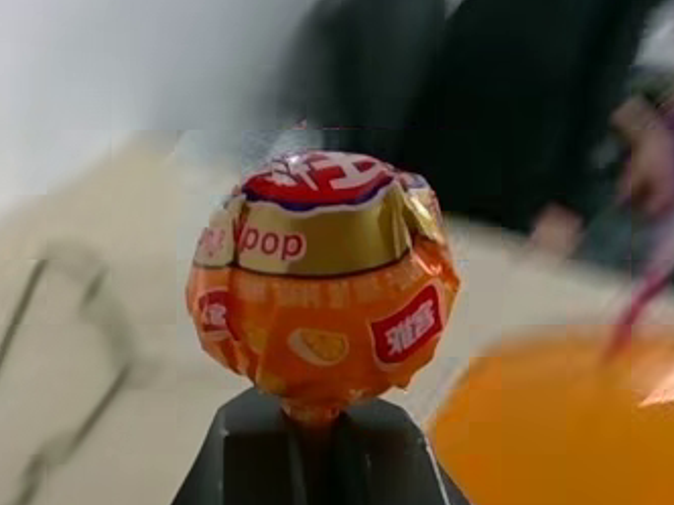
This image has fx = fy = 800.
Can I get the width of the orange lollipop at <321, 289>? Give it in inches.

1.0 in

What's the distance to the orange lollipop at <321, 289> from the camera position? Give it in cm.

7.5 cm

